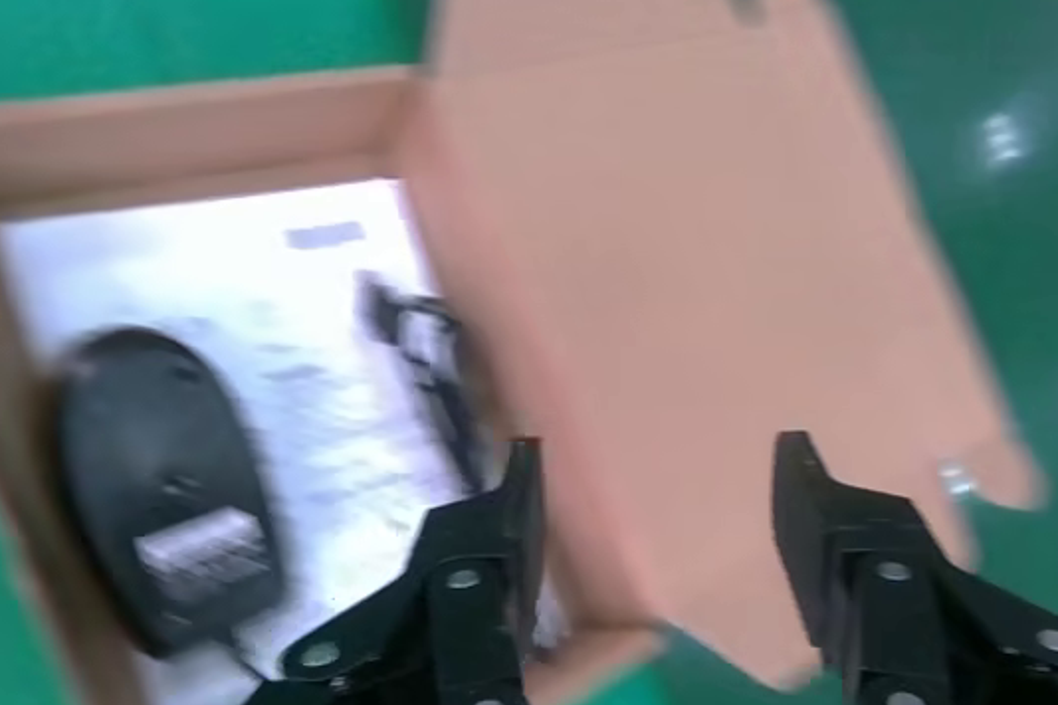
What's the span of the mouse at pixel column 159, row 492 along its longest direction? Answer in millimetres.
106 millimetres

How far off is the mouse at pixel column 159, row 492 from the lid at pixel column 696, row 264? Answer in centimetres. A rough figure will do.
22 centimetres

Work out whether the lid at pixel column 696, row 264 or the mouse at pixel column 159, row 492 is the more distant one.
the lid

